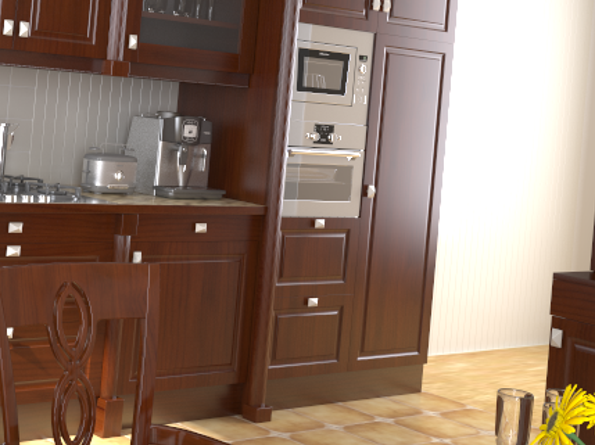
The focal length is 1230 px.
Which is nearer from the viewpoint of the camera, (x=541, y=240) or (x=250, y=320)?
(x=250, y=320)

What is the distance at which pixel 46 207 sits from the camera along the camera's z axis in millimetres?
4013

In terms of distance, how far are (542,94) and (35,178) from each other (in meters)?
3.40

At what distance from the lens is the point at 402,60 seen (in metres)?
5.20

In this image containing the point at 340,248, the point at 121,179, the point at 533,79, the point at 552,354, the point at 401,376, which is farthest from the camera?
the point at 533,79

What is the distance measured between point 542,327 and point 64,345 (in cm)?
551

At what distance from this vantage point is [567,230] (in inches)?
284

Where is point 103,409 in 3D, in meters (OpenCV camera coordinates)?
(-0.67, 0.65, 4.31)

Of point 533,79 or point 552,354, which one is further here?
point 533,79

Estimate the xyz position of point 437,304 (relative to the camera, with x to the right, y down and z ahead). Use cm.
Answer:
(70, 41, 648)

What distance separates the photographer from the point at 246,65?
4.75 meters

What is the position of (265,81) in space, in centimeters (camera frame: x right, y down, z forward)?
(-12, -55, 474)

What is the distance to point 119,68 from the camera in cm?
428

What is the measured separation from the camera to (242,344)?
477cm

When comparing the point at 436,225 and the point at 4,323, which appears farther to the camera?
the point at 436,225

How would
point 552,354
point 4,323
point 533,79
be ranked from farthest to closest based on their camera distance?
point 533,79 → point 552,354 → point 4,323

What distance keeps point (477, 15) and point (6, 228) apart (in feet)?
10.8

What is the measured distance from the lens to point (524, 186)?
22.6 feet

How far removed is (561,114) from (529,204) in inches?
21.8

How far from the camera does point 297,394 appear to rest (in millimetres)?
5053

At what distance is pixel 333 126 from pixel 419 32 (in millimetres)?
629

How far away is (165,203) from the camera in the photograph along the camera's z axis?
4.44 meters

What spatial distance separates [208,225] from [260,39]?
77 centimetres
